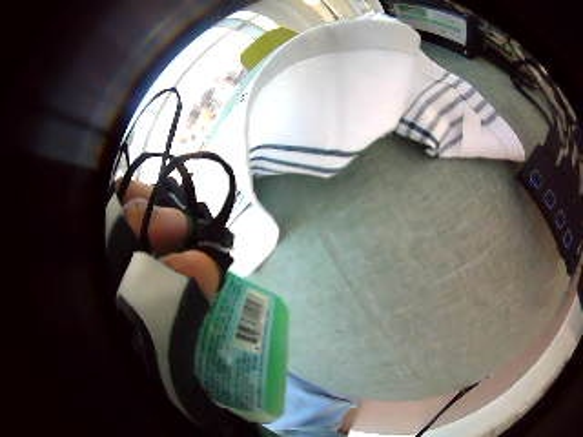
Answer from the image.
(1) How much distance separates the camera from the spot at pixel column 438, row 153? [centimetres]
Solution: 6.9 cm
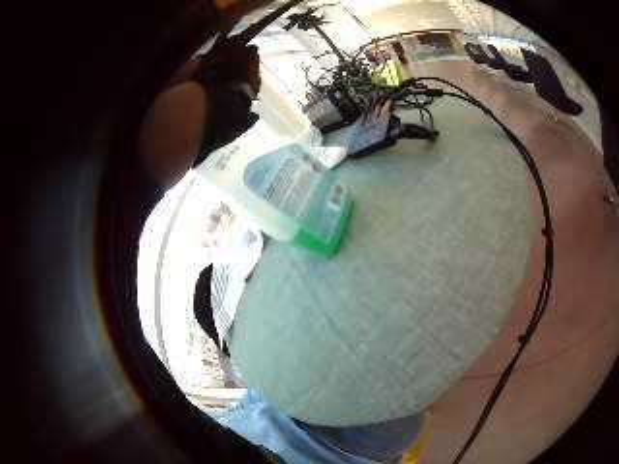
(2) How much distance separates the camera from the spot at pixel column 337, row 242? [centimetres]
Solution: 14.7 cm
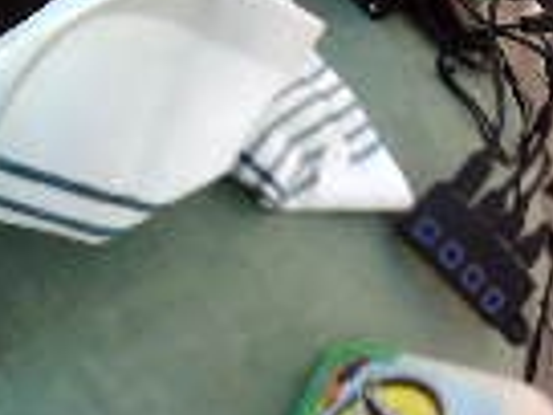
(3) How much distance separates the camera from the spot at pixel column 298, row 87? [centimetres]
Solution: 14.0 cm
